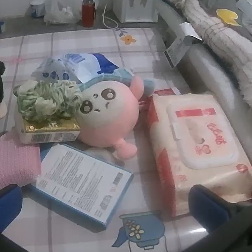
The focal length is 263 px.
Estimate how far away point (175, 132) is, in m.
0.33
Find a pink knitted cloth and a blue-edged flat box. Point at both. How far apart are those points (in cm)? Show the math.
Pink knitted cloth: pixel (2, 167), depth ~ 30.0 cm
Blue-edged flat box: pixel (80, 185), depth ~ 30.3 cm
Difference in the image plane ~ 9.7 cm
Depth difference = 30.3 - 30.0 = 0.3 cm
Total distance = sqrt(difference in the image plane**2 + depth difference**2) = sqrt(9.7**2 + 0.3**2) = 9.7 cm
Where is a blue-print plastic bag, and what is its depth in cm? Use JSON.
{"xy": [76, 66], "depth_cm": 38.2}
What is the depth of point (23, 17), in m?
1.72
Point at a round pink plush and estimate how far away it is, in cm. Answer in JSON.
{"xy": [111, 115], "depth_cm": 33.5}
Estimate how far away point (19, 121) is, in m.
0.31
